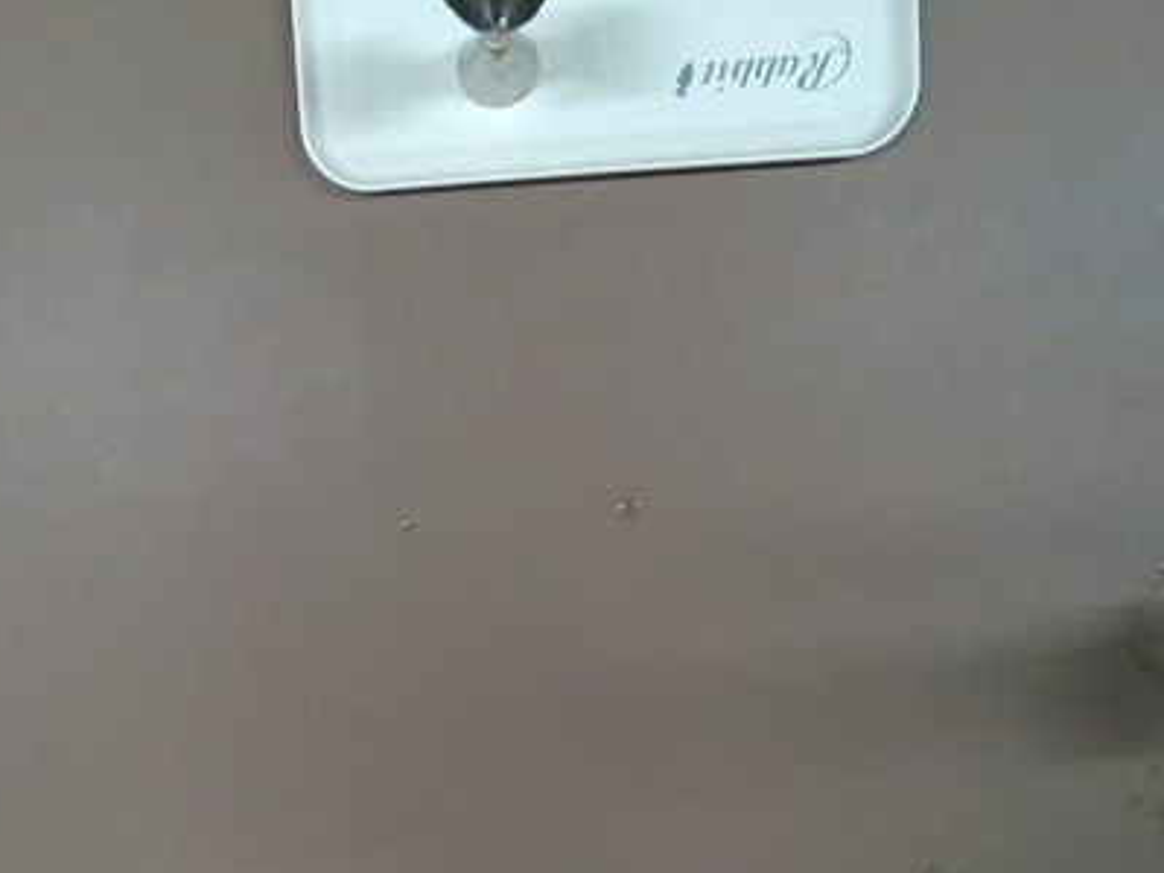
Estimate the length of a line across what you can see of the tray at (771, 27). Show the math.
Actual size ≈ 31.2 cm
Opposite edges: (293, 24), (917, 24)
Size in pixels = 917 - 293 = 624 px
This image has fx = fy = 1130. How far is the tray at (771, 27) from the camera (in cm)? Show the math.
Distance = focal length × actual size / size in pixels = 1130 × 31.2 / 624 = 56.5 cm
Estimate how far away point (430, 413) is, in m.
0.595
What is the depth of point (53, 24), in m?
0.578
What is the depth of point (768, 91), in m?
0.563
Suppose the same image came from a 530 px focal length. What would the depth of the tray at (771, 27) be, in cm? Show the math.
Distance = focal length × actual size / size in pixels = 530 × 31.2 / 624 = 26.5 cm
